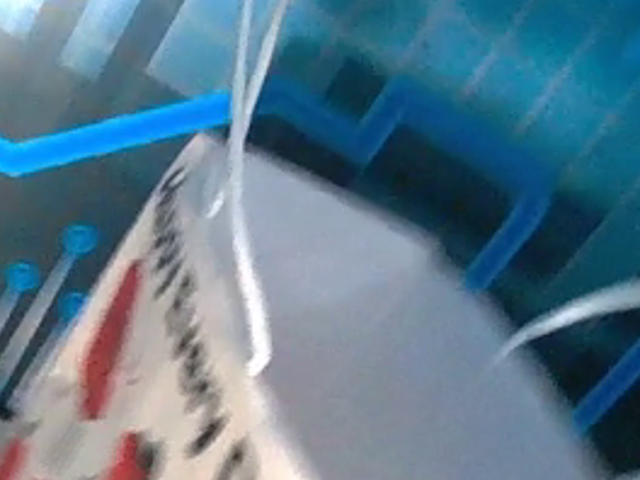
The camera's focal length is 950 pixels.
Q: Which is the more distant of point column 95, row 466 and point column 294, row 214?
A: point column 294, row 214
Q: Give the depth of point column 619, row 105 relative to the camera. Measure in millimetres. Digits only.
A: 538
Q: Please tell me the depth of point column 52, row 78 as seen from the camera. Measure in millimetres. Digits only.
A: 499
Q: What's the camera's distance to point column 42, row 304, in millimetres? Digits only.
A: 551
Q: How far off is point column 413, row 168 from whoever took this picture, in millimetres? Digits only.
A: 541
